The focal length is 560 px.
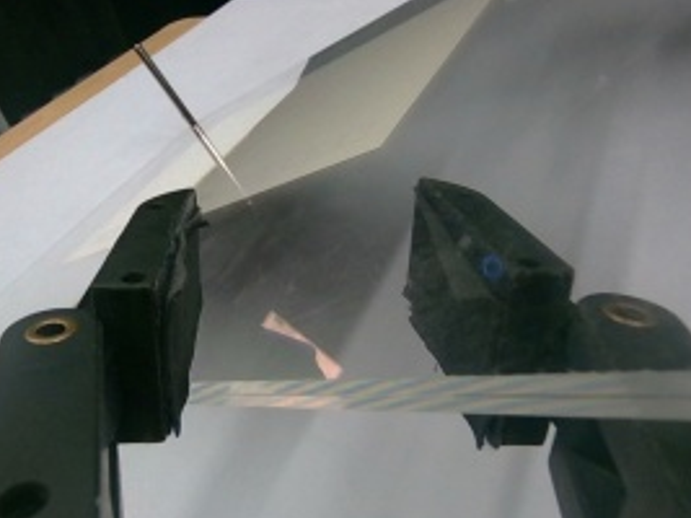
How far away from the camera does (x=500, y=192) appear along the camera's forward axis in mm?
278

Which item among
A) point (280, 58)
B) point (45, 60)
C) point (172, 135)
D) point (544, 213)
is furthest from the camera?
point (45, 60)

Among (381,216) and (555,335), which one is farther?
(381,216)

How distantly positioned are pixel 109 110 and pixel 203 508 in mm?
380

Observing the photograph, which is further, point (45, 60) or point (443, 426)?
point (45, 60)

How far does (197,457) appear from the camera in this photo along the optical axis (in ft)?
0.633

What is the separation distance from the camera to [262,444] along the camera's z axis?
0.637ft

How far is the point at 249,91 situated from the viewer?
0.422 metres

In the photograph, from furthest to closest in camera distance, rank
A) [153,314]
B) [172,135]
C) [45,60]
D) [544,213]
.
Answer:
[45,60] > [172,135] > [544,213] > [153,314]

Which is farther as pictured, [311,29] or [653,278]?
[311,29]

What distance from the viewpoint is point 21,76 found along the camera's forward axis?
1.776 metres

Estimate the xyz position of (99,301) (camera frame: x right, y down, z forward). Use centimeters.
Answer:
(-3.4, 0.6, 7.4)

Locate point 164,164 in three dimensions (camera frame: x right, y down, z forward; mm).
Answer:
(-120, -62, 359)

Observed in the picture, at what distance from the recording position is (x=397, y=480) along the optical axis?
0.178 meters

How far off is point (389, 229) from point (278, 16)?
15.42 inches

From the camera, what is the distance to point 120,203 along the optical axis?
1.093ft

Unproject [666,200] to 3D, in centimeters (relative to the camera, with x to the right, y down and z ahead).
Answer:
(13.6, -2.5, 25.8)

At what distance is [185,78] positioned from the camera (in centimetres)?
47.9

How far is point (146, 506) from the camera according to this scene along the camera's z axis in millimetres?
181

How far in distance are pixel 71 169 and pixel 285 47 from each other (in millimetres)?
215

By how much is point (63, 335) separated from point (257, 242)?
0.195 meters

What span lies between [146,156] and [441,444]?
11.28 inches

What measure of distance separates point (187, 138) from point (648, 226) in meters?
0.277
